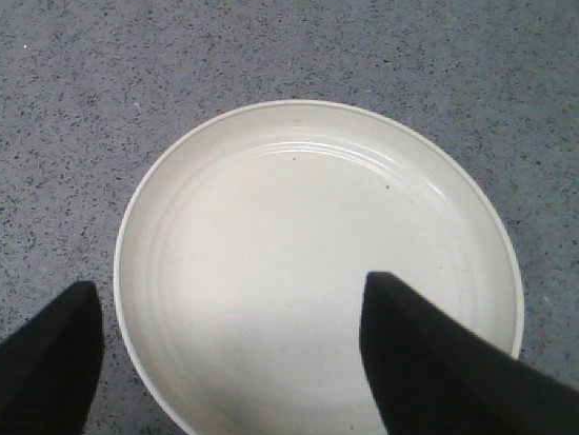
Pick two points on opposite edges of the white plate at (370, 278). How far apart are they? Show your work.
Actual size ≈ 19.3 cm
Opposite edges: (115, 278), (519, 278)
Size in the image = 519 - 115 = 404 px
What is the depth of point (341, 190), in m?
0.302
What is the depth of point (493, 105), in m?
0.344
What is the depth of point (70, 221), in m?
0.299
